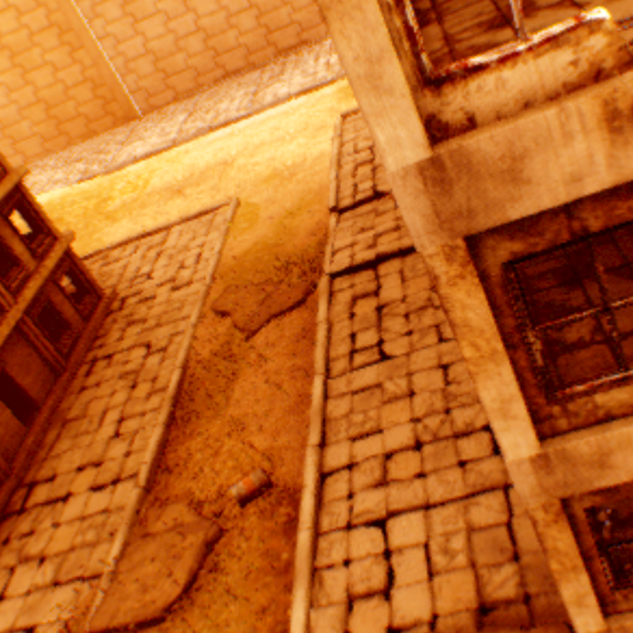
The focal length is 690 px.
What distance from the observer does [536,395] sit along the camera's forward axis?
5.82 meters

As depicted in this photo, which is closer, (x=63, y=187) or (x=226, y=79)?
(x=63, y=187)

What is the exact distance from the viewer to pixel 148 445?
20.7 metres

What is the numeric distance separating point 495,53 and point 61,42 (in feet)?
167

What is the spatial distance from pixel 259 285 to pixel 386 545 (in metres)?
13.2

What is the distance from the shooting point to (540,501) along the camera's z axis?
642cm

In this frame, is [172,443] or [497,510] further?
[172,443]

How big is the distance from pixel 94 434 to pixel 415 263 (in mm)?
11585

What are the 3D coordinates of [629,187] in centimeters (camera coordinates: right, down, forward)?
(219, -90, 465)

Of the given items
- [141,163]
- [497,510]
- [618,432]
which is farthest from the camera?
[141,163]

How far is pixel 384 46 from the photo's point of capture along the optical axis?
13.4 ft

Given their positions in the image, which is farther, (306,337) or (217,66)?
(217,66)

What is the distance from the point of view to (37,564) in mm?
19029

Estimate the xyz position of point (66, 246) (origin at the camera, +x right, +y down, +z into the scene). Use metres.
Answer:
(-9.87, -2.87, 28.36)

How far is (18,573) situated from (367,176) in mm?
18355

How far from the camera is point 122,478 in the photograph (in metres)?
20.4

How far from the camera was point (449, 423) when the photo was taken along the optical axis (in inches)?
621

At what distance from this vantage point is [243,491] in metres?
16.6

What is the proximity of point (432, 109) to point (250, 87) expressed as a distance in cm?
4294

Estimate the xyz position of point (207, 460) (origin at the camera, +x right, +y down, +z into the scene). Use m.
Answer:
(-2.90, 3.89, 19.25)

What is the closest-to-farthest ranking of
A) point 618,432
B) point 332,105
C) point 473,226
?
1. point 473,226
2. point 618,432
3. point 332,105

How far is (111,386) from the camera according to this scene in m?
24.6

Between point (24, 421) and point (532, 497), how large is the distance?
21.9 m
